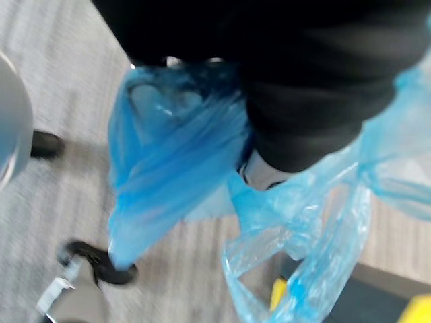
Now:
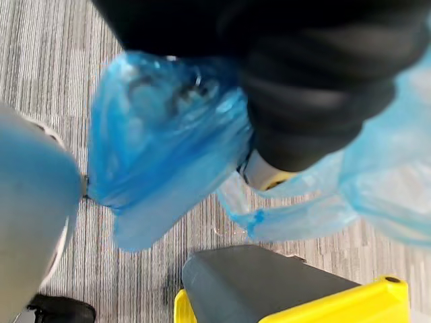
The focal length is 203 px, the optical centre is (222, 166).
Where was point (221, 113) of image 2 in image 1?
moved
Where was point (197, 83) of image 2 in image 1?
moved
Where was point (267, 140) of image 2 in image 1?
on the gripper
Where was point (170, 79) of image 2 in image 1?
moved
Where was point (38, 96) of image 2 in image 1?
hidden
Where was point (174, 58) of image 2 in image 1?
moved
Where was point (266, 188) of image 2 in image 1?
on the gripper
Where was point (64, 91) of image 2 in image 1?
hidden
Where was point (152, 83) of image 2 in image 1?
moved
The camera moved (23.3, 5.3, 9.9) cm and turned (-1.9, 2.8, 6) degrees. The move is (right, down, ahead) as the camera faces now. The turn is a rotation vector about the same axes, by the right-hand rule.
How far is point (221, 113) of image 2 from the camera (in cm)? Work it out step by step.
Same point in image 1: it moved, so can't triangulate
Estimated depth ~ 8.1 cm
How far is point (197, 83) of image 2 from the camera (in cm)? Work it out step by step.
Same point in image 1: it moved, so can't triangulate
Estimated depth ~ 7.6 cm
